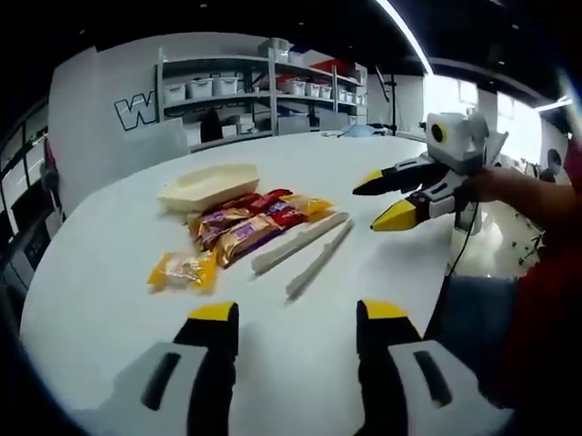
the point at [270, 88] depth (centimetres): 208
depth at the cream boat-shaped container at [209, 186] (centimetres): 39
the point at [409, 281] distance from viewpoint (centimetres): 15
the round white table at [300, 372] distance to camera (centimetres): 9
